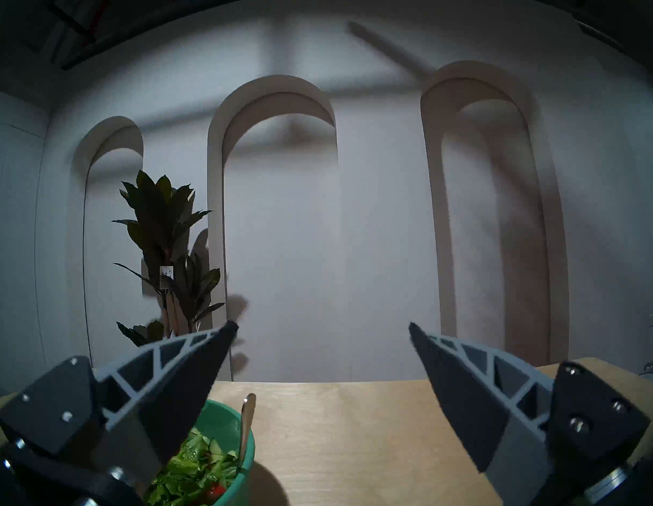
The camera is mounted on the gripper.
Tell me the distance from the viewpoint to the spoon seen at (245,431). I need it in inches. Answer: Around 6.4 in
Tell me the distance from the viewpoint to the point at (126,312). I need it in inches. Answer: Around 68.3 in
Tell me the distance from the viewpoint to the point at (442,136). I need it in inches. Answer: Around 63.9 in
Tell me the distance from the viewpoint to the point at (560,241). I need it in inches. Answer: Around 53.5 in
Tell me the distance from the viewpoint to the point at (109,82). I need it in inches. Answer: Around 66.2 in
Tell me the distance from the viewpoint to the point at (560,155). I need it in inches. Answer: Around 53.4 in
